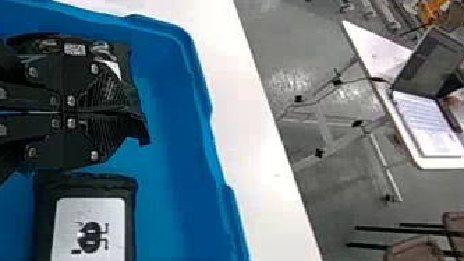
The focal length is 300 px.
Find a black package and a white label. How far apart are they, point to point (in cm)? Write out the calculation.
Black package: at (85, 201), depth ≈ 26.2 cm
White label: at (89, 229), depth ≈ 25.2 cm
Difference across the image ≈ 2.2 cm
Depth difference = 26.2 - 25.2 = 1.0 cm
Total distance = √(difference across the image² + depth difference²) = √(2.2² + 1.0²) = 2.4 cm
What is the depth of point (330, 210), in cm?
164.2
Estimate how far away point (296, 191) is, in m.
0.455
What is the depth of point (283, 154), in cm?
48.2
